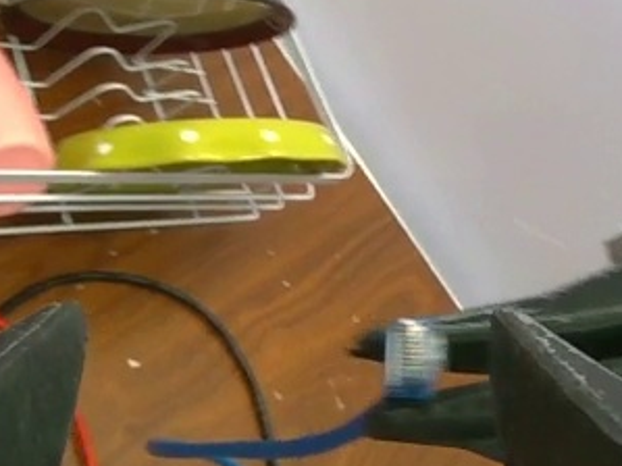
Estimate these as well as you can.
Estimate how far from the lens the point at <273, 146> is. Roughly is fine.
447 millimetres
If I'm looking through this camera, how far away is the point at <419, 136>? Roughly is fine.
870 millimetres
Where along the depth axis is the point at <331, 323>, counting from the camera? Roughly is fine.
695 millimetres
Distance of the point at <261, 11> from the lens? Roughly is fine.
547 millimetres
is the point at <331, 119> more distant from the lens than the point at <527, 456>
Yes
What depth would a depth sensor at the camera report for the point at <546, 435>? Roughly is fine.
112 millimetres
